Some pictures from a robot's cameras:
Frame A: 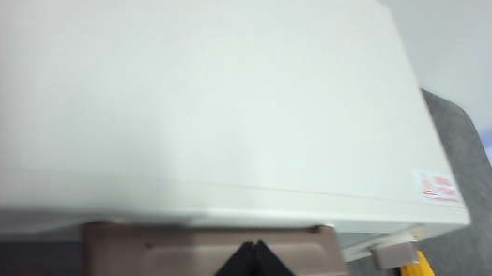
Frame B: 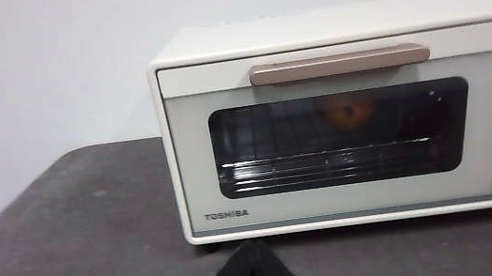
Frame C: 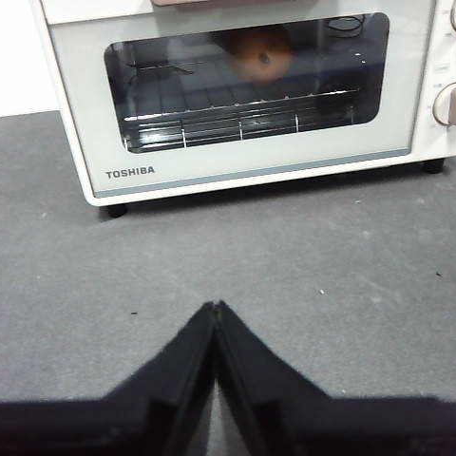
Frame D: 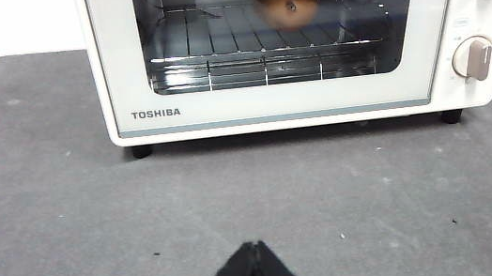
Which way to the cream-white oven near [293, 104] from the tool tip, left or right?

Right.

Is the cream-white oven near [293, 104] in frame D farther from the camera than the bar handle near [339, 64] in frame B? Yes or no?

Yes.

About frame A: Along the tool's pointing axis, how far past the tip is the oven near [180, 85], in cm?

8.7 cm.

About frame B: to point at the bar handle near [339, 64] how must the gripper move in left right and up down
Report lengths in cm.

6.4 cm to the right / 3.3 cm up.

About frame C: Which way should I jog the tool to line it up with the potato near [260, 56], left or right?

Right.

